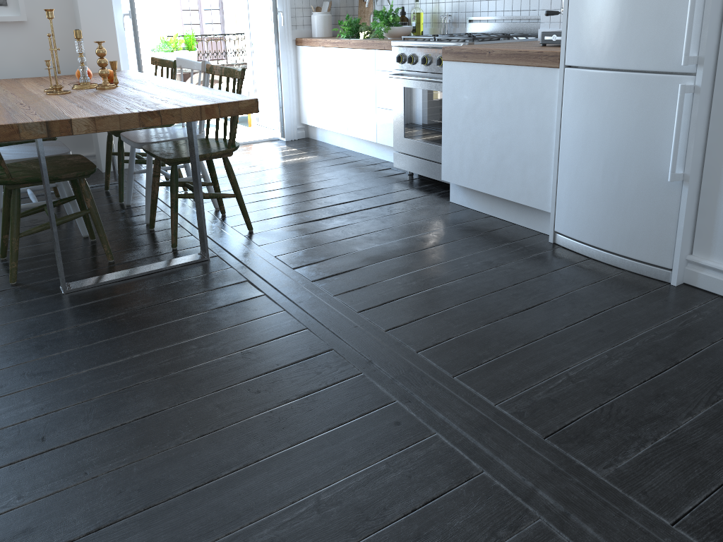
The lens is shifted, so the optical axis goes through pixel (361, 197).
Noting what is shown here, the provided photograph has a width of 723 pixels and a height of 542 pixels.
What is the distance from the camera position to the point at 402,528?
1.32 meters

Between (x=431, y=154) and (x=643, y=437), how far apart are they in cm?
244

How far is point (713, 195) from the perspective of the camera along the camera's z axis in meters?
2.32

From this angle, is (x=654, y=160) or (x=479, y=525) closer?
(x=479, y=525)

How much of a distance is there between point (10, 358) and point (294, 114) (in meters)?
3.70

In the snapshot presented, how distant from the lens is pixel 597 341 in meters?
2.04

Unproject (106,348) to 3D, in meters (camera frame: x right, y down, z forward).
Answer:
(-0.85, 0.51, 2.09)

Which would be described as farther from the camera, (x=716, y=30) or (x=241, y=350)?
(x=716, y=30)

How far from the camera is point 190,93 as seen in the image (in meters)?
2.96

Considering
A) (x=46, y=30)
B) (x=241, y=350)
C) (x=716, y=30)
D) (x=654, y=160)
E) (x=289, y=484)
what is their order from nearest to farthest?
(x=289, y=484), (x=241, y=350), (x=716, y=30), (x=654, y=160), (x=46, y=30)

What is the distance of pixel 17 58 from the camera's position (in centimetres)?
425

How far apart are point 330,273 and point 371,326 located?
19.9 inches

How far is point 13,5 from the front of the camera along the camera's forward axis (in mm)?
4168

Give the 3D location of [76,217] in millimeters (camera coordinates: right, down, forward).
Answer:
(-1254, 89, 2737)

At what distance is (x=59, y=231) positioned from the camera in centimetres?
328

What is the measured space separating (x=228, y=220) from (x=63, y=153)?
2.87 feet

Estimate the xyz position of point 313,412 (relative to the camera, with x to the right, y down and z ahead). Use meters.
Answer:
(-0.13, 0.60, 1.72)

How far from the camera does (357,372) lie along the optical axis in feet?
6.25

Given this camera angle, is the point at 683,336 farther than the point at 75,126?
No

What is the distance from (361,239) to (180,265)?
2.81 feet

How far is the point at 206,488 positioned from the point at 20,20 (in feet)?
12.6

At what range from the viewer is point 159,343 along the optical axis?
211 cm

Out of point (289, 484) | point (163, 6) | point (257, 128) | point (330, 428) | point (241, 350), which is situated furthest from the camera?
point (163, 6)
